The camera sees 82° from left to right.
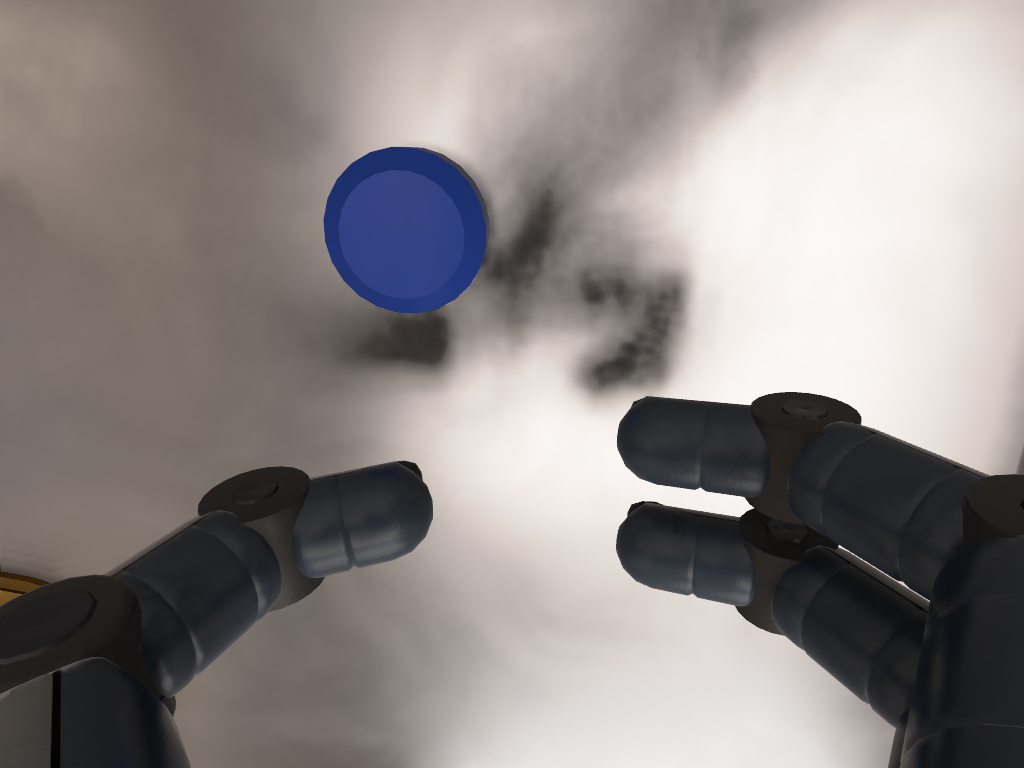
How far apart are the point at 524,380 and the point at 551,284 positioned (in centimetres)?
2.5

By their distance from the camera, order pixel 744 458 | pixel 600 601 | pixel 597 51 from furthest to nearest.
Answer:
pixel 600 601
pixel 597 51
pixel 744 458

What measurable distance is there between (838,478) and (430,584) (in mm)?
122

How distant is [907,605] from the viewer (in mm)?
84

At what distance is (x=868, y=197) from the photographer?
13.1 centimetres

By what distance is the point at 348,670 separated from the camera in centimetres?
18.5

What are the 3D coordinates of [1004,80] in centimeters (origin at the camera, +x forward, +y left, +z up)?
(12.2, -10.2, 6.3)

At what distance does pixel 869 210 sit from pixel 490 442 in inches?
4.08

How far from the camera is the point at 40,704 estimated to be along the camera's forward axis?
61 mm

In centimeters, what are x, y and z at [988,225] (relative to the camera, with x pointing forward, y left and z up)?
(13.2, -10.7, 3.6)

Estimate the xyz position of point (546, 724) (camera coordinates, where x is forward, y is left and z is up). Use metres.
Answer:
(0.192, -0.011, -0.111)

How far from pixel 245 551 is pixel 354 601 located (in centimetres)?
9.2

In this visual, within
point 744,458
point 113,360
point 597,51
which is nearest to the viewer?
point 744,458

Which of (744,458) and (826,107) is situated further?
(826,107)

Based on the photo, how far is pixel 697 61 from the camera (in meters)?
0.121

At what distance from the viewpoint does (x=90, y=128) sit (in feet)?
0.417

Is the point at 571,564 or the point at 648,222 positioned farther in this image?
the point at 571,564

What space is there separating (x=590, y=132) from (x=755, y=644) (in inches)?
6.06

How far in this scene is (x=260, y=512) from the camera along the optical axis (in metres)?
0.096

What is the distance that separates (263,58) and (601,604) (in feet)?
0.532

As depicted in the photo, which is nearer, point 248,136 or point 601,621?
point 248,136

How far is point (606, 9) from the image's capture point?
11.8cm

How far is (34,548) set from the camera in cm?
16.9
